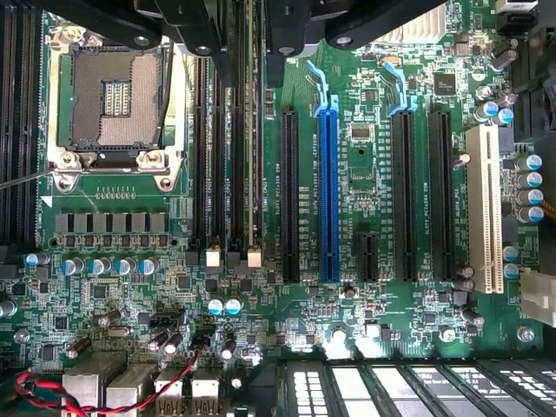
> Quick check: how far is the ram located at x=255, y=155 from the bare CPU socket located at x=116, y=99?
Around 3.3 inches.
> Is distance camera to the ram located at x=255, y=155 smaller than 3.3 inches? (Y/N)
N.
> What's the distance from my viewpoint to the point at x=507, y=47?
Around 7.1 inches.
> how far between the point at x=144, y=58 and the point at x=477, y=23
Around 7.4 inches.
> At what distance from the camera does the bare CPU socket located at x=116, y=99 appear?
Around 7.4 inches.
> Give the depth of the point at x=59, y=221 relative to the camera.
Around 7.1 inches.
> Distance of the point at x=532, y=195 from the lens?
Around 7.0 inches.
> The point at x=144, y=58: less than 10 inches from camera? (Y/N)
Y.
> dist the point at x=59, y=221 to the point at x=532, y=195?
Around 9.8 inches.
